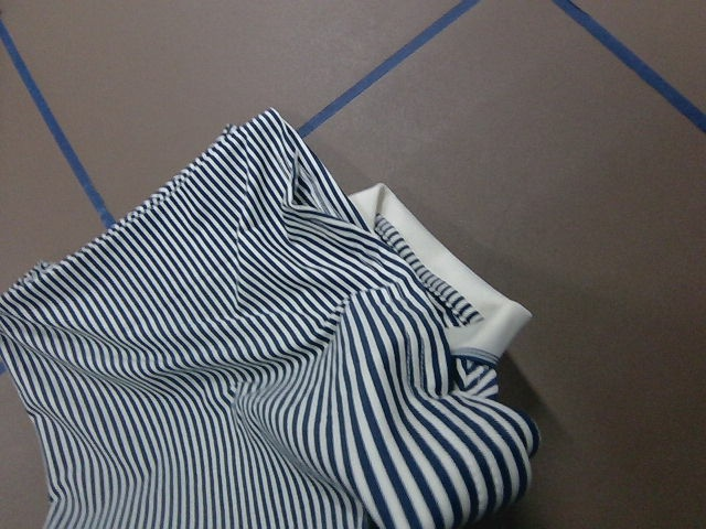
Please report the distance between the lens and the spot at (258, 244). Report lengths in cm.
Approximately 37.2 centimeters.

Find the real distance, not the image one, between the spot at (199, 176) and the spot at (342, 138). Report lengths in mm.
About 118 millimeters apart.

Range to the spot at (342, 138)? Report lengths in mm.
Estimated at 409 millimeters.

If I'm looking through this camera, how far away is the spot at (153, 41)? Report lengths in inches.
I'd estimate 18.9 inches.

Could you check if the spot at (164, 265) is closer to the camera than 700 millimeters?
Yes.

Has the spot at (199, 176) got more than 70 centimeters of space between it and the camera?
No.

